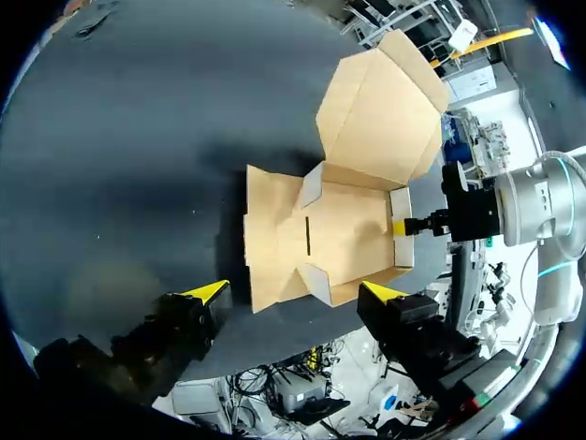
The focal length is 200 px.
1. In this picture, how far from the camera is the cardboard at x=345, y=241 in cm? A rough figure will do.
About 25 centimetres
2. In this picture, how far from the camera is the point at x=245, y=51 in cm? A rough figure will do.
About 20 centimetres
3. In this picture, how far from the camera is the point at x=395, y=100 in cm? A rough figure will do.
About 16 centimetres
